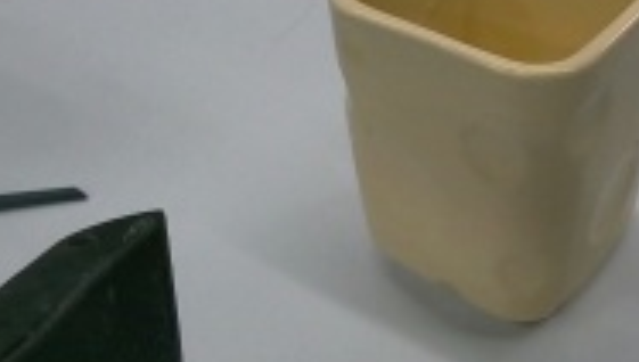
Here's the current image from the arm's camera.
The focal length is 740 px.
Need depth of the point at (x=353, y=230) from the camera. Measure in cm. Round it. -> I'd say 29 cm.
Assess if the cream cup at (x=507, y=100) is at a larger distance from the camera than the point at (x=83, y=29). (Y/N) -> N.
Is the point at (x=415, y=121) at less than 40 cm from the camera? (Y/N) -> Y.
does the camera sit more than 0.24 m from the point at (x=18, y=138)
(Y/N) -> Y.
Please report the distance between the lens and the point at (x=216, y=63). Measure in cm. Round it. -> Approximately 38 cm.
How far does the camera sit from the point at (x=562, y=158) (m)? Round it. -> Its depth is about 0.18 m.
